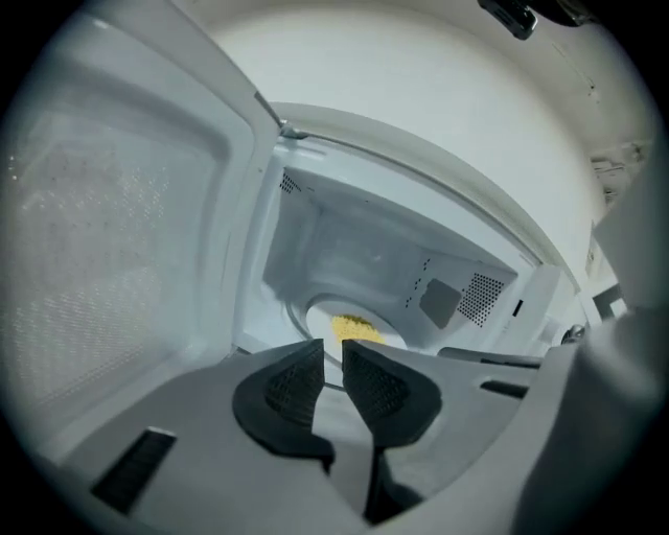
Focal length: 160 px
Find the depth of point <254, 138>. 8.2 centimeters
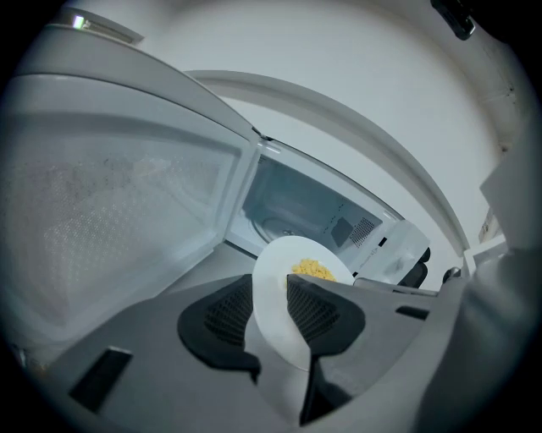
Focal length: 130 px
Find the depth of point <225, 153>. 15.0 centimeters
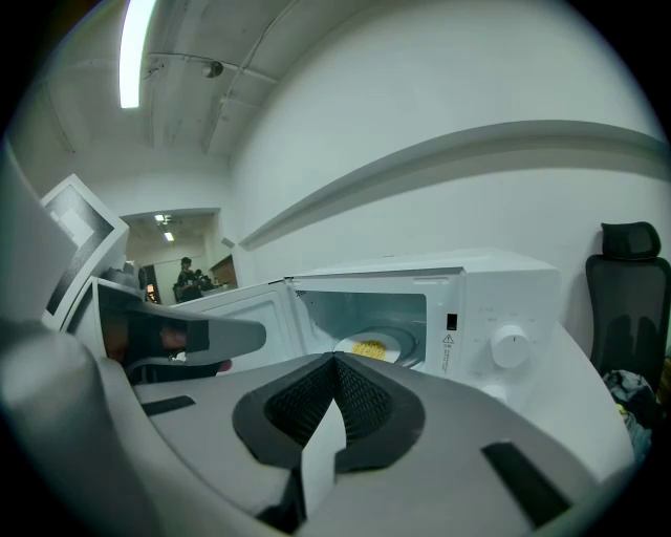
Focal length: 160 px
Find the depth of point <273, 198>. 138.6 centimeters
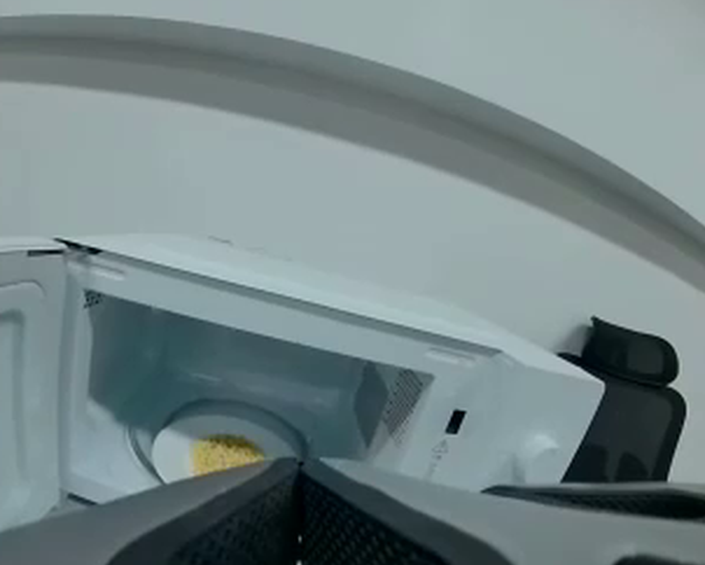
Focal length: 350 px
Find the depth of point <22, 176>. 78.3 centimeters
